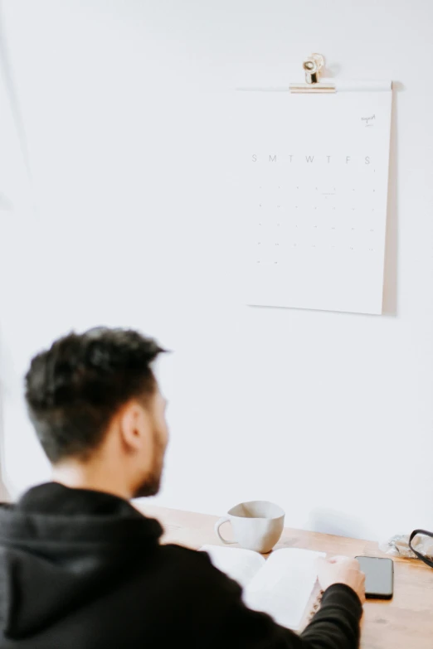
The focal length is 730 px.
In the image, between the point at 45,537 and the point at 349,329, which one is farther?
the point at 349,329

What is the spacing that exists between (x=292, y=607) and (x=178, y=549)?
0.46m

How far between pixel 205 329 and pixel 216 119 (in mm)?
460

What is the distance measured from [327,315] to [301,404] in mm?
207

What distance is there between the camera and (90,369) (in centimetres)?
88

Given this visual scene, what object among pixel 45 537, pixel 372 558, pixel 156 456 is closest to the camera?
pixel 45 537

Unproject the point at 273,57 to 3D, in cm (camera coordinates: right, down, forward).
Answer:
(12, -55, 151)

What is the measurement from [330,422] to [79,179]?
31.9 inches

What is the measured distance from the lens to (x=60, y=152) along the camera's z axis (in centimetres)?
175

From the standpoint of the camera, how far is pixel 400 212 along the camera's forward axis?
1.45 meters

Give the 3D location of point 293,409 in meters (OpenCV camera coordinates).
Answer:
(0.17, 0.19, 1.60)

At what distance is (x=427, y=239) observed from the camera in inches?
56.6

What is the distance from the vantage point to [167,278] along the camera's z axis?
168cm

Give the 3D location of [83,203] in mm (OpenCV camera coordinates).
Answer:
(-316, -288, 1742)

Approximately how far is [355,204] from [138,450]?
78cm

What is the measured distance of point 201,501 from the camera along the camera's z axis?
1722 mm

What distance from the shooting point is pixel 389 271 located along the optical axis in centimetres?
147

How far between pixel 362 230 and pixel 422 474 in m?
0.52

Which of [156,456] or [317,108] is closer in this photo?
[156,456]

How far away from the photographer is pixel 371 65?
144cm

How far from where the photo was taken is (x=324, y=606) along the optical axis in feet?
3.60

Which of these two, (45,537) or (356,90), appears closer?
(45,537)

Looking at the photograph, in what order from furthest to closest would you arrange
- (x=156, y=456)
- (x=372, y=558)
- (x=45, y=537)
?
1. (x=372, y=558)
2. (x=156, y=456)
3. (x=45, y=537)
